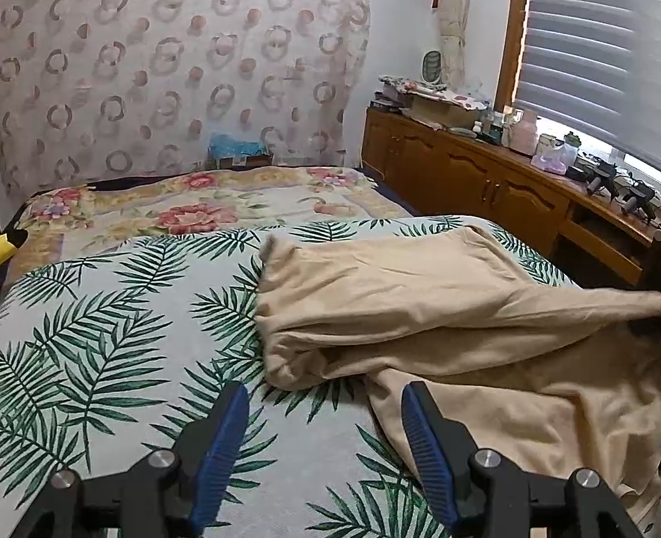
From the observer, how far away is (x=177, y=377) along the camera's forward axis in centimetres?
22.7

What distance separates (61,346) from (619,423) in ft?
1.47

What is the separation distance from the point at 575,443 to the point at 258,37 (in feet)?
7.11

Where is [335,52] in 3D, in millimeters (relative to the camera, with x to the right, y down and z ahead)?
(32, -1331, 1893)

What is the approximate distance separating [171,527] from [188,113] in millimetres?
2088

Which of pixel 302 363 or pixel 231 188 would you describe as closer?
pixel 302 363

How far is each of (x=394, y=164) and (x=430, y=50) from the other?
930 millimetres

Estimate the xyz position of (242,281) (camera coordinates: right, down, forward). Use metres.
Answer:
(-0.084, 0.011, 0.332)

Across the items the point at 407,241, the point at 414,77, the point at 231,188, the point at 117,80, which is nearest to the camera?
the point at 407,241

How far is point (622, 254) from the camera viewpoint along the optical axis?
0.96 m

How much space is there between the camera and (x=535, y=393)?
0.22 metres

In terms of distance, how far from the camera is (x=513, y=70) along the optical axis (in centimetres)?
162.6

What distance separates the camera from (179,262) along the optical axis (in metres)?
0.35

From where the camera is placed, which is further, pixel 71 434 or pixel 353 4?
pixel 353 4

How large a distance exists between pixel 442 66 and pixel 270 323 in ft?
7.54

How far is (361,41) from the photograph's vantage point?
6.296ft

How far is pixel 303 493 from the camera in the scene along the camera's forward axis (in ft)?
0.56

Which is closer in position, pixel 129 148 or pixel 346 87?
pixel 129 148

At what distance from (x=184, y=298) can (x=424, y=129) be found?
1822mm

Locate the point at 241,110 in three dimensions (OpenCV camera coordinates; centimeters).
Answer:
(-50.9, -93.1, 188.5)

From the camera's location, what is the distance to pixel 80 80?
4.410 feet

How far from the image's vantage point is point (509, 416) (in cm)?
20.2

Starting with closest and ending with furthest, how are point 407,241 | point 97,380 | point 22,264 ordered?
point 97,380 < point 407,241 < point 22,264
